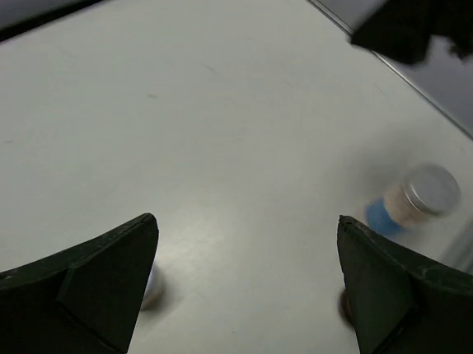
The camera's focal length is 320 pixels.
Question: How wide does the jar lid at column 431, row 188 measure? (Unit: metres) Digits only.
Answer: 0.056

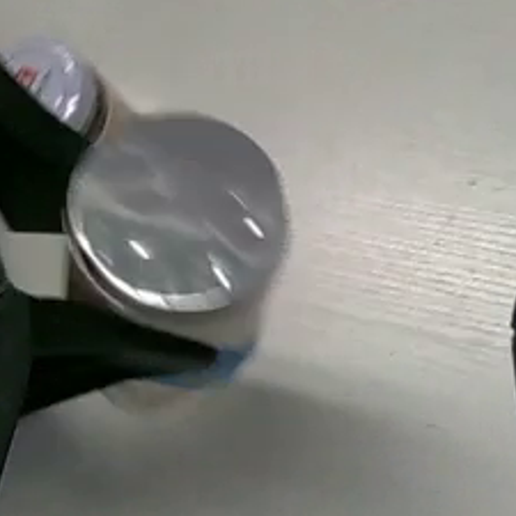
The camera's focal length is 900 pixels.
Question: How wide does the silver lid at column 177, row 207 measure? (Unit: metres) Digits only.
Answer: 0.057

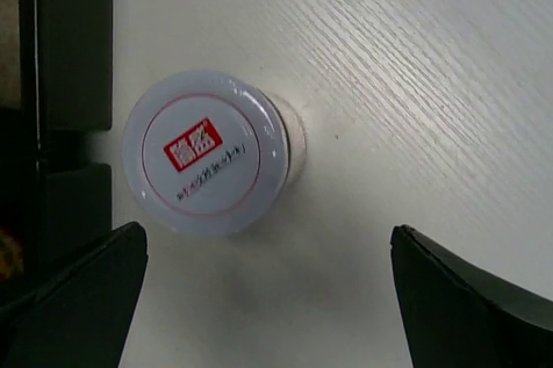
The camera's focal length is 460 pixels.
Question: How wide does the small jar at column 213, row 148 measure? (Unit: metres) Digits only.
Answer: 0.062

